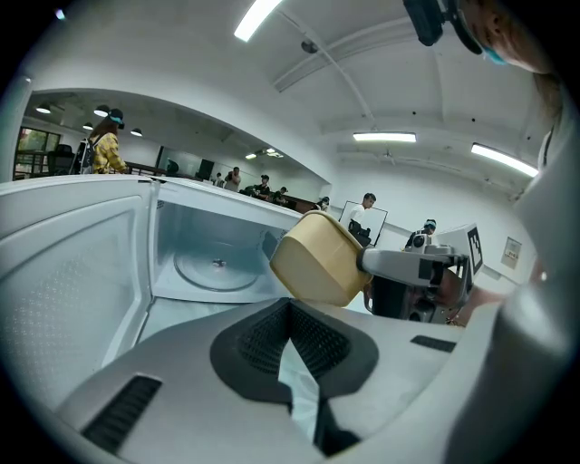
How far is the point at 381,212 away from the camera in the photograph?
10.092 feet

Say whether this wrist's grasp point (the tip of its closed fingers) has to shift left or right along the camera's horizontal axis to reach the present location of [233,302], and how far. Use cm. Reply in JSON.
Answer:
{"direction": "left", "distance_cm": 14.2}

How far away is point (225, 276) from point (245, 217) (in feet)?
0.631

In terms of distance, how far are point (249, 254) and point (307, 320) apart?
436mm

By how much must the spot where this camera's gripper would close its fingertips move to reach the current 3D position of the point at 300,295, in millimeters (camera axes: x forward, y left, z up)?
(40, -4, -21)

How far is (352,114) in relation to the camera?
2.345 metres

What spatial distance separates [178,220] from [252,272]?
0.292 m

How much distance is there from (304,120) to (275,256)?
389.5 centimetres

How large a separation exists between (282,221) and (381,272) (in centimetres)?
20.5

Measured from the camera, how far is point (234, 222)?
488 mm

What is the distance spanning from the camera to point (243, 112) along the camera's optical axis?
2.041m

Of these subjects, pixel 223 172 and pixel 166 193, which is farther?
pixel 223 172

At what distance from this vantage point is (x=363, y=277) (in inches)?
4.78

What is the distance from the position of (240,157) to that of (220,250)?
5115 mm

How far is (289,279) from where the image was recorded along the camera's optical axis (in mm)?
153

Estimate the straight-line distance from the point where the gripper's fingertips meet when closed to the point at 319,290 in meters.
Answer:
0.031

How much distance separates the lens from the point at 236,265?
395 mm

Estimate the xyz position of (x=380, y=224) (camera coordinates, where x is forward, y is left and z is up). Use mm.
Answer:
(3065, -2261, 187)

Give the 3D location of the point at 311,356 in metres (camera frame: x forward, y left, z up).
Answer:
(0.070, -0.014, -0.081)

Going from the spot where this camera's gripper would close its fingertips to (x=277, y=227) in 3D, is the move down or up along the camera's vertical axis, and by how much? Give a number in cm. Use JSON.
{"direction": "up", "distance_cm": 6.3}

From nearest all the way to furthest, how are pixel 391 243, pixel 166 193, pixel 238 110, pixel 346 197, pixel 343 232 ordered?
pixel 343 232 → pixel 166 193 → pixel 238 110 → pixel 391 243 → pixel 346 197

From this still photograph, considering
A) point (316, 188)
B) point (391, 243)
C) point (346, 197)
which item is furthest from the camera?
point (316, 188)

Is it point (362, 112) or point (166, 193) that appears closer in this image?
point (166, 193)

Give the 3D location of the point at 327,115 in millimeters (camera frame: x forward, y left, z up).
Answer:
(2688, -924, 2840)

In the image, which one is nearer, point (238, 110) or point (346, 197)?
point (238, 110)

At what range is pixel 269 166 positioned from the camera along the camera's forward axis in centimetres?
464.0

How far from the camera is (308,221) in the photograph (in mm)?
139
